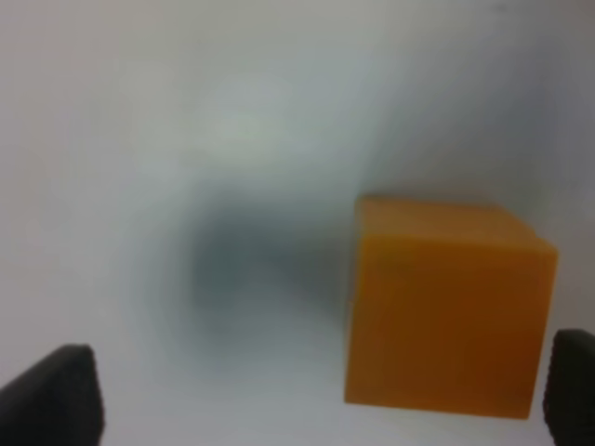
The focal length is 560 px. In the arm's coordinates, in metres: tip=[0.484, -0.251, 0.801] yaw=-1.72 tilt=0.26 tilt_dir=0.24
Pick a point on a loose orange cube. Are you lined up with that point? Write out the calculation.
Loose orange cube: pixel (445, 307)
Going straight down, the gripper lands at: (318, 303)
Offset right in the picture ~ 0.027 m
Offset up in the picture ~ 0.012 m
Picture right, in the arm's axes = (cos(yaw), sin(yaw)) = (cos(-1.72), sin(-1.72)) = (-0.149, -0.989)
Picture up, in the arm's axes = (-sin(yaw), cos(yaw)) = (0.989, -0.149)
Move = offset right * picture right + offset up * picture up = 0.027 * (-0.149, -0.989) + 0.012 * (0.989, -0.149) = (0.008, -0.028) m
New position = tip + move = (0.484, -0.251) + (0.008, -0.028) = (0.492, -0.279) m
Distance to move = sqrt(0.008**2 + (-0.028)**2) = 0.029 m
Lined up (within 0.02 m)? 0.029 >= 0.02, so no
